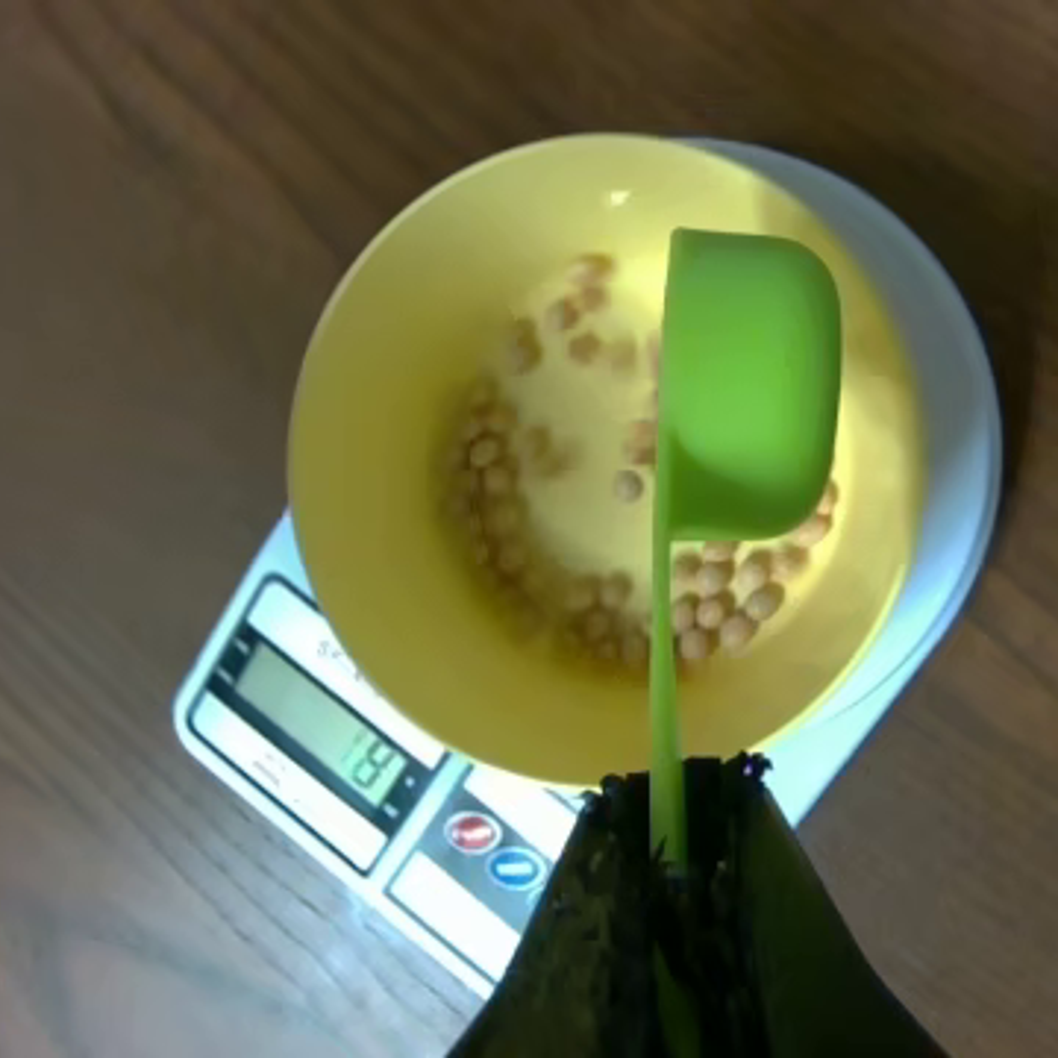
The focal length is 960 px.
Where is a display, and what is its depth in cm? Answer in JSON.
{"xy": [310, 715], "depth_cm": 25.4}
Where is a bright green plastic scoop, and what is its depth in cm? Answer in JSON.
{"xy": [753, 304], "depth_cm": 12.3}
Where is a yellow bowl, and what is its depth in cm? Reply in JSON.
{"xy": [577, 195], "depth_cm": 18.6}
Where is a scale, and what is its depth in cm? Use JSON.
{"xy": [439, 833], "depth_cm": 24.9}
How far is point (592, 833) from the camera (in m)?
0.088
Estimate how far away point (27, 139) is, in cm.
28.6
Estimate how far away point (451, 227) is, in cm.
18.4
